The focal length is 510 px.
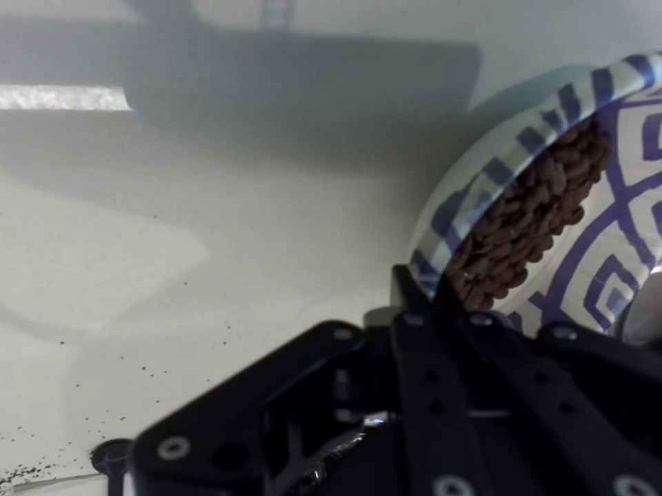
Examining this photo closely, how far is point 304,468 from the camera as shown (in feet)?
0.358

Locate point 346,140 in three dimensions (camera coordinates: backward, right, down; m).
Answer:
(-0.171, 0.005, -0.036)

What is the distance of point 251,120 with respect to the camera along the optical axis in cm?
15.6

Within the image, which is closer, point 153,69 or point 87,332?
point 153,69

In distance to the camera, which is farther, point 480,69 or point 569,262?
point 569,262

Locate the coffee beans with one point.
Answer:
(534,206)

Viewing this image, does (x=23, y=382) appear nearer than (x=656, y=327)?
Yes

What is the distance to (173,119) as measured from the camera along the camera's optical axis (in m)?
0.147

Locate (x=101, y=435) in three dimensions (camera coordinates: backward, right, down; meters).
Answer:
(-0.224, -0.103, 0.084)

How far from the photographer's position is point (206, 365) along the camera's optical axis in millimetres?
218

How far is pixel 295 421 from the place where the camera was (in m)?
0.104

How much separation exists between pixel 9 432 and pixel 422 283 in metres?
0.180

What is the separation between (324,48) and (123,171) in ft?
0.232

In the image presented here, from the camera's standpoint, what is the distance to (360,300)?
0.736ft

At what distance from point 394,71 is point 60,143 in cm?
10.2

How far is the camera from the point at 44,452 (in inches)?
8.64

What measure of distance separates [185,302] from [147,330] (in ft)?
0.063

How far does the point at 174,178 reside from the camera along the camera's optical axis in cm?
15.9
